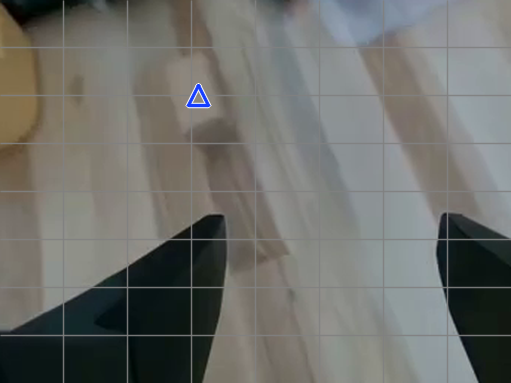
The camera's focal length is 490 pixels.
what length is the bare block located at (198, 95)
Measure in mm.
69

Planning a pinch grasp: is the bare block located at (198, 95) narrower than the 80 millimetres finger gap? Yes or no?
yes

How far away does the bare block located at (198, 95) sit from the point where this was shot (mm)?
333

